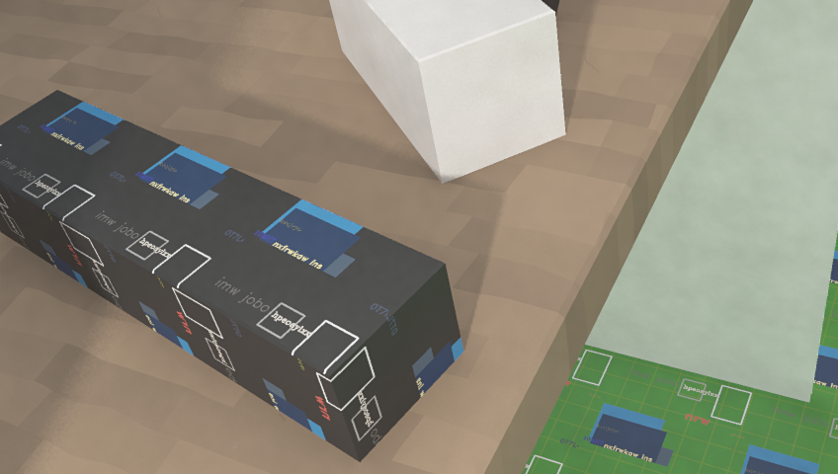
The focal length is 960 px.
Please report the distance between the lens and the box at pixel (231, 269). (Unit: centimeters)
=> 27.2
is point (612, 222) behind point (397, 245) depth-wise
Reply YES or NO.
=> YES.
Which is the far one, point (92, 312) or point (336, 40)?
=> point (336, 40)
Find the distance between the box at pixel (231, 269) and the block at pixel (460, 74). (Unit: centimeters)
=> 10.4
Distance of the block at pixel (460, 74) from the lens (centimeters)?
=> 32.0
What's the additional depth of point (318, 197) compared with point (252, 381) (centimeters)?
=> 7.4
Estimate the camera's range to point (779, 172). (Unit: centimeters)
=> 112.1
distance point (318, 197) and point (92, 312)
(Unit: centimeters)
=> 8.8
